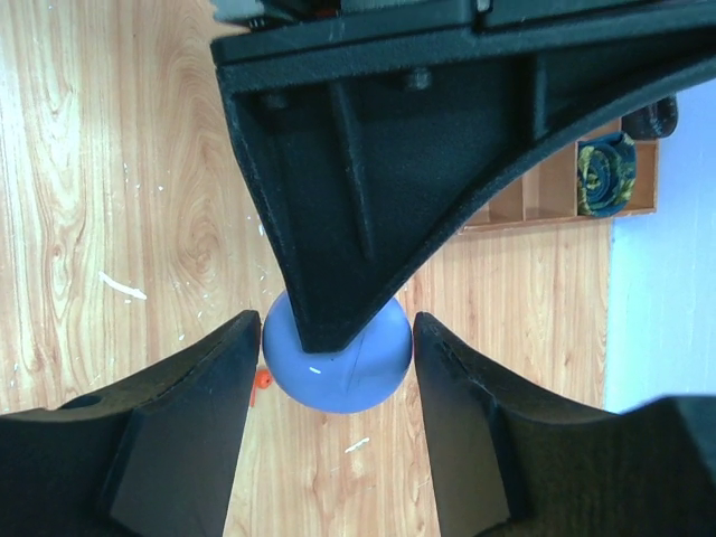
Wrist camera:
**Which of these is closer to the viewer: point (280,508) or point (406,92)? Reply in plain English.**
The nearer one is point (406,92).

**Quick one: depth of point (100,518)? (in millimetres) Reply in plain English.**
Roughly 62 mm.

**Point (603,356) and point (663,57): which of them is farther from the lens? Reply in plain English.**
I think point (603,356).

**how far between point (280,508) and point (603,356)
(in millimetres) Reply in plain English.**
Straight line: 483 mm.

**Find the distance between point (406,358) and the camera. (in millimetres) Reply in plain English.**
The depth is 141 mm.

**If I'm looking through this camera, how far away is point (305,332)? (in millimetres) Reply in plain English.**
Maybe 128 mm.

